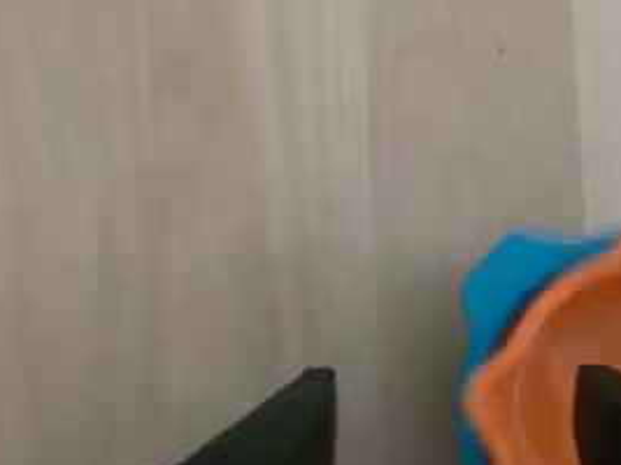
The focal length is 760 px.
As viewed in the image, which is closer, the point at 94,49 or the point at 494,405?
the point at 494,405

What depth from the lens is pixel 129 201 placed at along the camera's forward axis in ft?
0.528

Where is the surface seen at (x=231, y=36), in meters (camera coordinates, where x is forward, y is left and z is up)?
(0.165, 0.016, 0.042)

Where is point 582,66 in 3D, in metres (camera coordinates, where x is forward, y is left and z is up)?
(0.166, -0.061, 0.037)

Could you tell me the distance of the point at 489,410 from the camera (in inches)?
4.50

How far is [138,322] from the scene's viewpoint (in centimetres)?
15.8

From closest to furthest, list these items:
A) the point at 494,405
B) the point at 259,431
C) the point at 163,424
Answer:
1. the point at 259,431
2. the point at 494,405
3. the point at 163,424

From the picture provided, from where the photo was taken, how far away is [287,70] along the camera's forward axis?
0.540 feet

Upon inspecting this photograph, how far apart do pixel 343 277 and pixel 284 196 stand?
2.1cm

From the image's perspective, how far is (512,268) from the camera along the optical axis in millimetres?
128

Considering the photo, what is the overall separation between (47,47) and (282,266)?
0.220ft

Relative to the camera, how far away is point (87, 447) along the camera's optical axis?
15.5 cm

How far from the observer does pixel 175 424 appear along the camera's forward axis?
0.156 m

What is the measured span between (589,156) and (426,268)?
1.76 inches

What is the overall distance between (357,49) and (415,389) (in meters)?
0.074

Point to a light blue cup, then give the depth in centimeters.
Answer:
(510, 282), 12.7 centimeters

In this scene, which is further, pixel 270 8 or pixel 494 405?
pixel 270 8

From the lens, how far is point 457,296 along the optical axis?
16.0 cm
